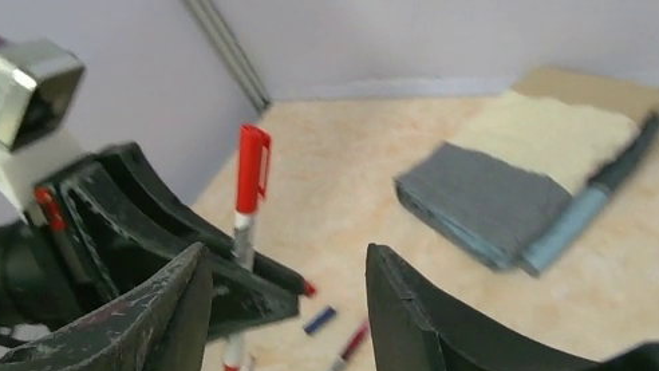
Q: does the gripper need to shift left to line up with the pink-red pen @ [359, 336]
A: no
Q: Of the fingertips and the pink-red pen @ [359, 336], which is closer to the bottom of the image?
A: the pink-red pen @ [359, 336]
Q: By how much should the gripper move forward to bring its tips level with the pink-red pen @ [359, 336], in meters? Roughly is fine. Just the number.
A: 0.16
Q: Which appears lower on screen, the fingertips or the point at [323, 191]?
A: the fingertips
